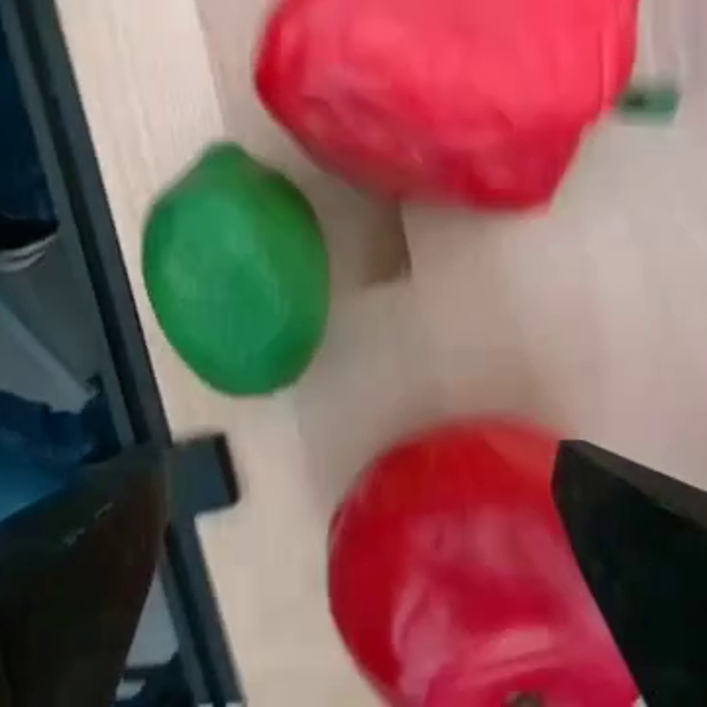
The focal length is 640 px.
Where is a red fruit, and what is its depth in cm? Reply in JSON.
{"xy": [438, 95], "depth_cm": 12.2}
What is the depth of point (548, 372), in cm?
18.8
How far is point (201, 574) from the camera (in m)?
0.228
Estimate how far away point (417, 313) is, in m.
0.193
